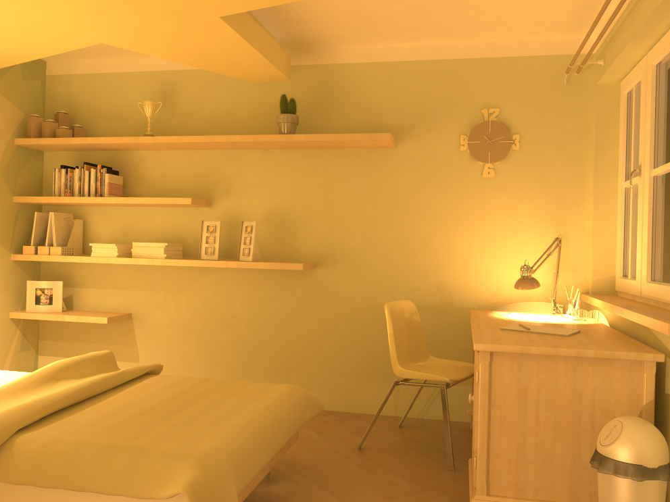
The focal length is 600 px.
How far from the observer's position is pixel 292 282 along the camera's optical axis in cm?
403

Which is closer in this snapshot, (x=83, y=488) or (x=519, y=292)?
(x=83, y=488)

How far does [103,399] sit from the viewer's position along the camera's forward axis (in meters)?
2.46

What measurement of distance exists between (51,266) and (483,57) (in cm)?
336

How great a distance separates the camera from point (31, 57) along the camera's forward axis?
3.53 metres

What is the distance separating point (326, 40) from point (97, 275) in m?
2.31

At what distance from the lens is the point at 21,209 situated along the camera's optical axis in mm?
4214

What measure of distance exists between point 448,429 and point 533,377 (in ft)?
2.57

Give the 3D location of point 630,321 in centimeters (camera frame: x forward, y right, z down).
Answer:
(274, 135, 32)

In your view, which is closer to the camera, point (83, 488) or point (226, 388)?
point (83, 488)

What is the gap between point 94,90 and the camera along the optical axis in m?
4.34

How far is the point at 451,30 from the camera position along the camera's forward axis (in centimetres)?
358

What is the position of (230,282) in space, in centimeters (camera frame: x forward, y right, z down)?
(412, -72, 22)

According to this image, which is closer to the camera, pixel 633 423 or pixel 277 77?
pixel 633 423

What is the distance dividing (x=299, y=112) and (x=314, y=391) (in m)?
1.87

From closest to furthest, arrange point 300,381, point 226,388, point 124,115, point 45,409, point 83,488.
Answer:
point 83,488 → point 45,409 → point 226,388 → point 300,381 → point 124,115

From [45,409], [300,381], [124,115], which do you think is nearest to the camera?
[45,409]

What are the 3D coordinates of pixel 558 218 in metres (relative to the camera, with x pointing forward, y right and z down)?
(3.68, 1.37, -0.20)

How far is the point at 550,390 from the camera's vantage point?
230cm

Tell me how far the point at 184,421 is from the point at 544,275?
2.42 m

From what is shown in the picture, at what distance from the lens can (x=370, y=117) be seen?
154 inches

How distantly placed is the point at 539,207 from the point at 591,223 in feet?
1.05

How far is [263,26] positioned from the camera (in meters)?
3.60
